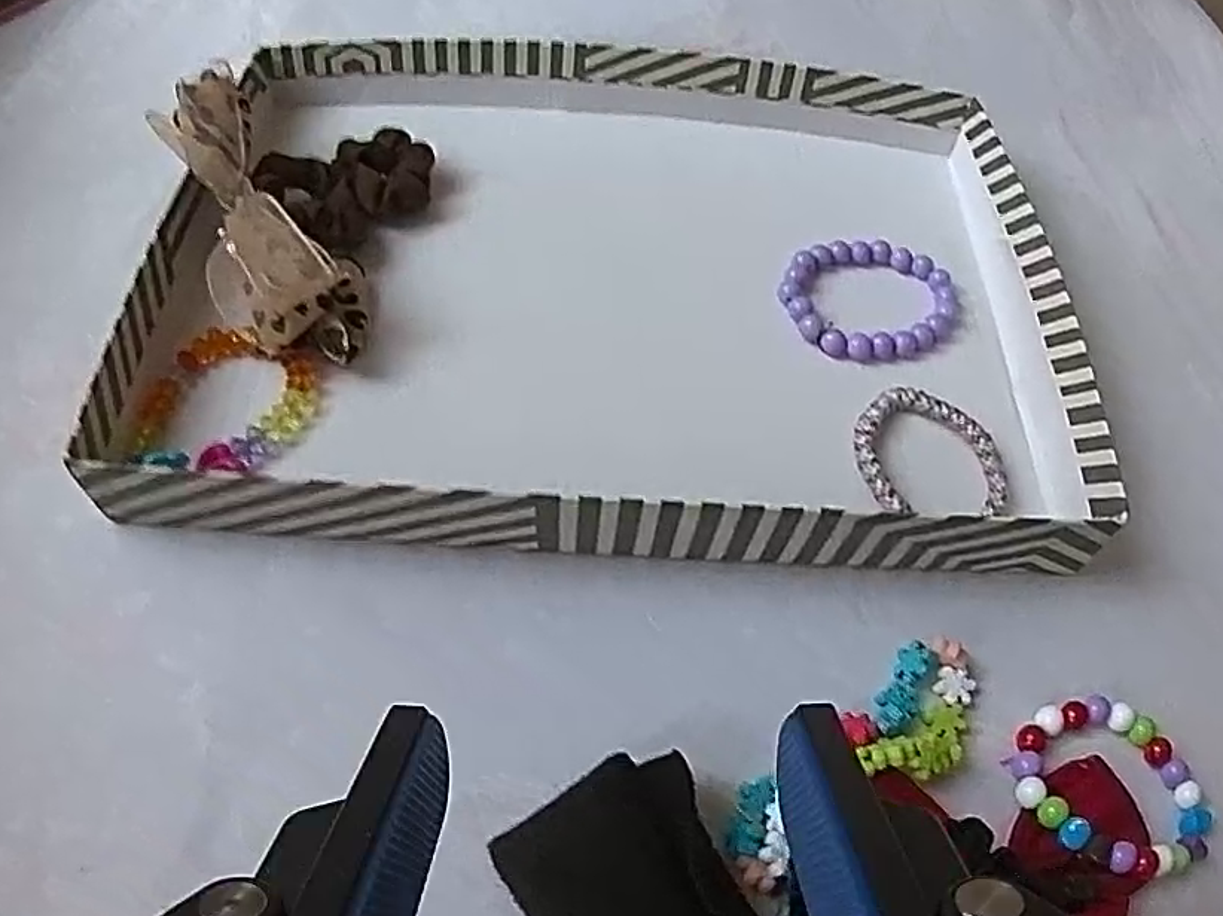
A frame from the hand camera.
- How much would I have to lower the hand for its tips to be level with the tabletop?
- Approx. 5 in
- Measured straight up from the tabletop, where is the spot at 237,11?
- Approx. 1 in
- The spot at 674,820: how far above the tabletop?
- Approx. 1 in
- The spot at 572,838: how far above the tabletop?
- Approx. 1 in
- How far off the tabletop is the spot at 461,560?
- Approx. 0 in
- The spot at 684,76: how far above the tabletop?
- Approx. 1 in
